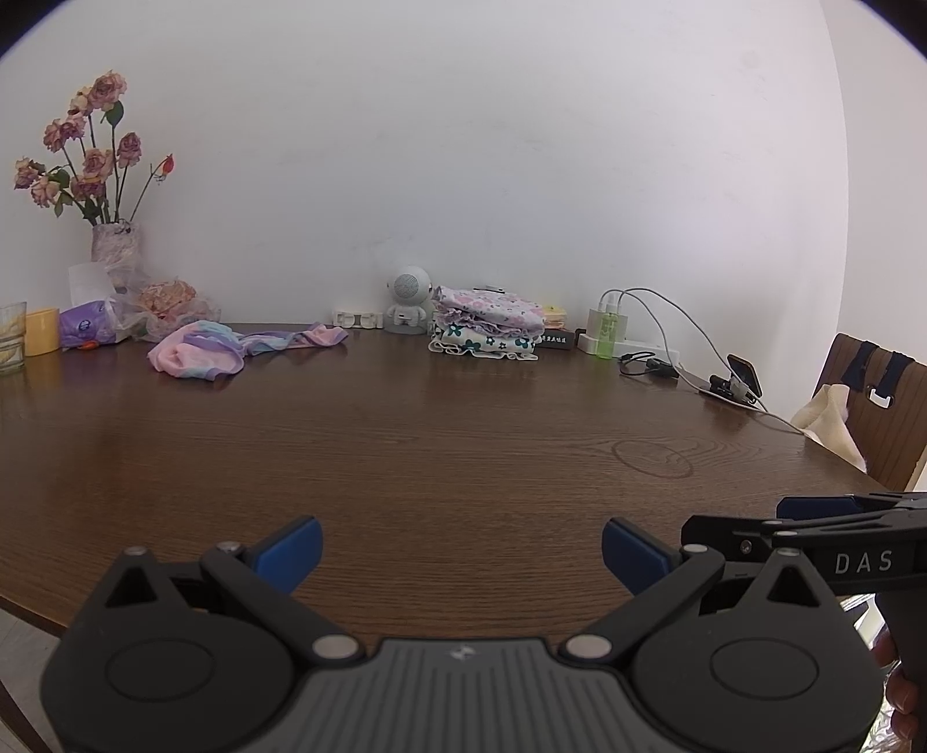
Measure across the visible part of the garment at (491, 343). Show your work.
Actual size: about 16.4 cm
Opposite edges: (431, 337), (533, 348)
Apparent size = sqrt((533 - 431)^2 + (348 - 337)^2) = 103 px
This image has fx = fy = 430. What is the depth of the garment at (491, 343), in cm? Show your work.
Depth = focal length * actual size / apparent size = 430 * 16.4 / 103 = 68.5 cm
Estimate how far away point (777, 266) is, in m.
0.897
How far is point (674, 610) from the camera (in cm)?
6.3
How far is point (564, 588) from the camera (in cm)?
19.7
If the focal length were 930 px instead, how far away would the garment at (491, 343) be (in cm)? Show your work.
Depth = focal length * actual size / apparent size = 930 * 16.4 / 103 = 148.1 cm
